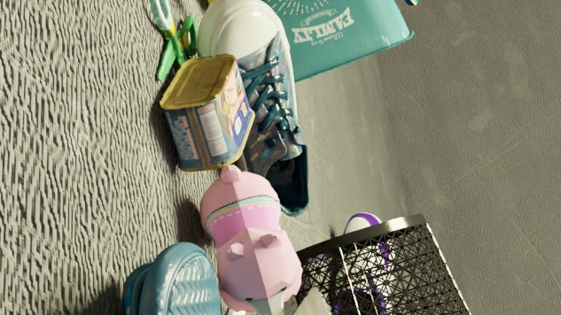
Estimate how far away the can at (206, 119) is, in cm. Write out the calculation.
Endpoints: (191, 58), (224, 167)
True size ≈ 9.3 cm
Size in the image = sqrt((224 - 191)^2 + (167 - 58)^2) = 114 px
Focal length ≈ 810 px
Depth = focal length * true size / size in the image = 810 * 9.3 / 114 = 66.1 cm
